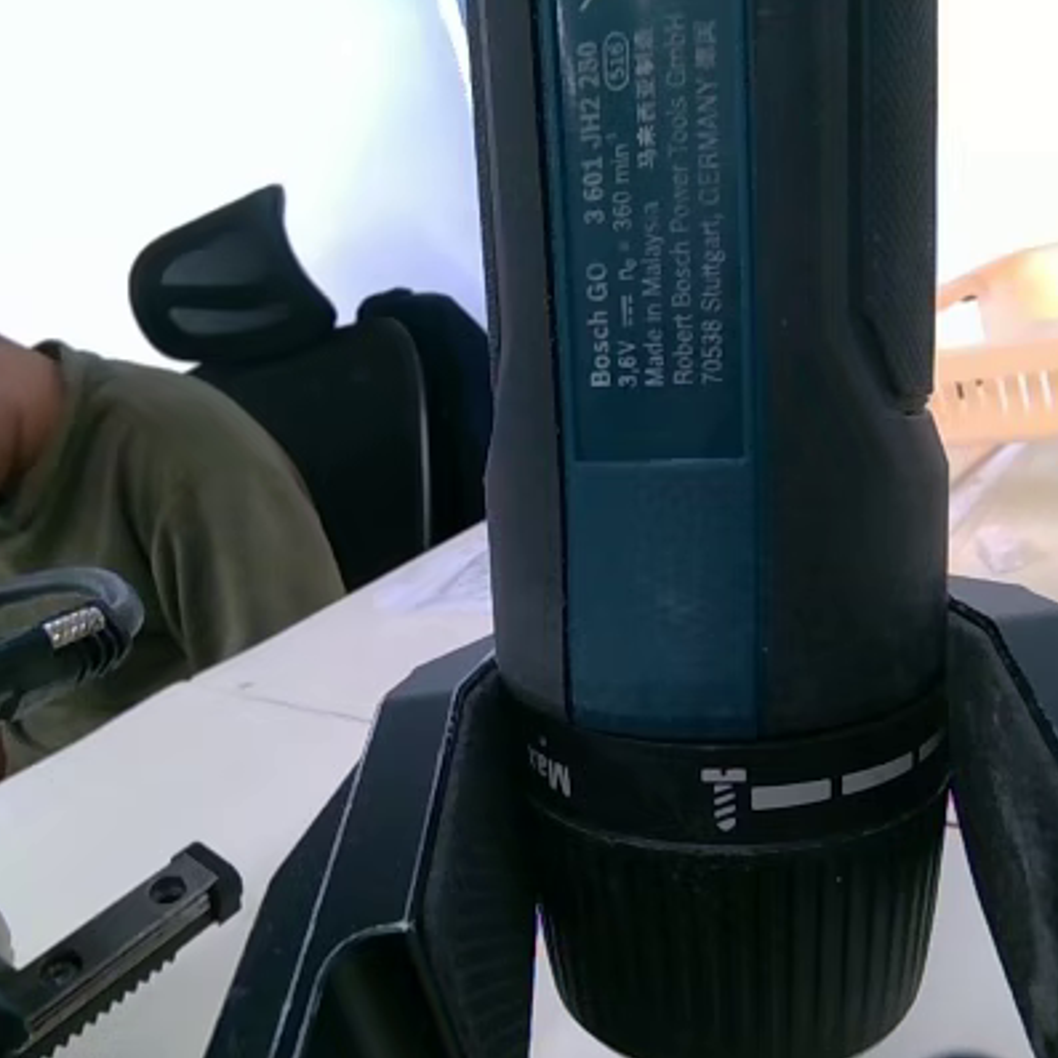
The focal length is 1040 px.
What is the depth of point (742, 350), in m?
0.07
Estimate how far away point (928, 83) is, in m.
0.07
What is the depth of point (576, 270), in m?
0.07
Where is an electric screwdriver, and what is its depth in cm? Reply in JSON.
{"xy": [710, 126], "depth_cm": 6.6}
